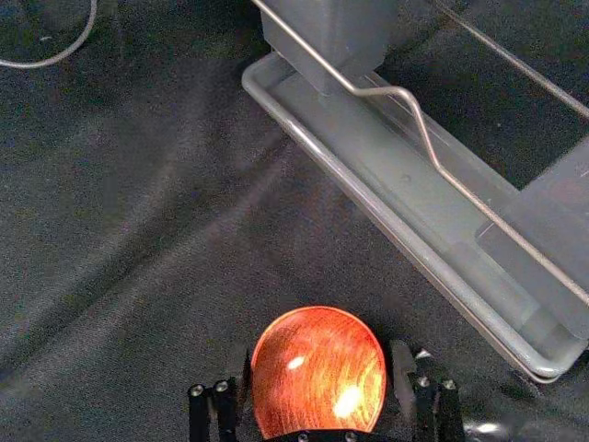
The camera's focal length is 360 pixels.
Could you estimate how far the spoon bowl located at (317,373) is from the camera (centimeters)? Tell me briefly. Roughly 16.9 centimeters.
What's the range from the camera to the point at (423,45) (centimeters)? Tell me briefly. Looks like 26.5 centimeters.
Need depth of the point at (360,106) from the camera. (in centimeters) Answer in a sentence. I'd estimate 23.2 centimeters.
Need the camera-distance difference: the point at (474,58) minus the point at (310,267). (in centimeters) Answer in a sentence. It's 5.8 centimeters deeper.
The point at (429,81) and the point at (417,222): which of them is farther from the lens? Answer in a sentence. The more distant is the point at (429,81).
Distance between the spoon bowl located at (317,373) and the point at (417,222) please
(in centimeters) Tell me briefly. About 9.7 centimeters, straight-line.
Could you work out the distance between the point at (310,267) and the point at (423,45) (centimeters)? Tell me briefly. Close to 18.9 centimeters.
